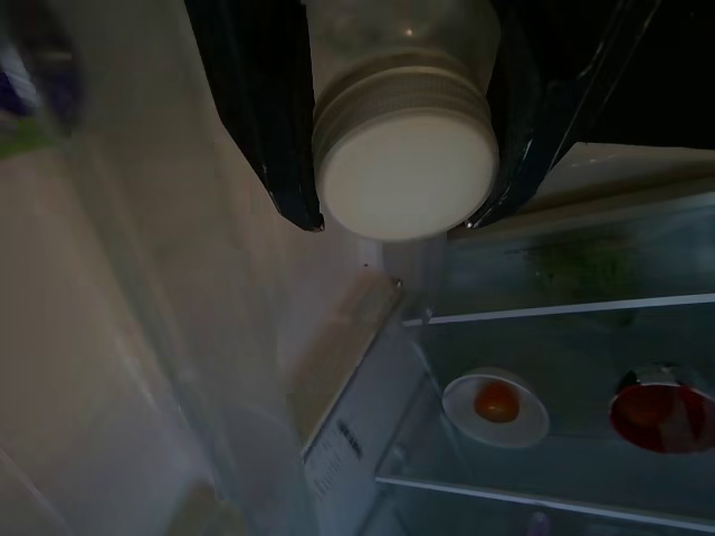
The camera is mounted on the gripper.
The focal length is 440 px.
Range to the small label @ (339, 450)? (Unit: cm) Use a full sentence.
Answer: The depth of the small label @ (339, 450) is 46.0 centimeters.
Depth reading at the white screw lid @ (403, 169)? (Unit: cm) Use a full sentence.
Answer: Relative to the camera, the white screw lid @ (403, 169) sits at a depth of 8.0 centimeters.
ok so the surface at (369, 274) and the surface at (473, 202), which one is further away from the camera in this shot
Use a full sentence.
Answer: Of the surface at (369, 274) and the surface at (473, 202), the more remote from the camera is the surface at (369, 274).
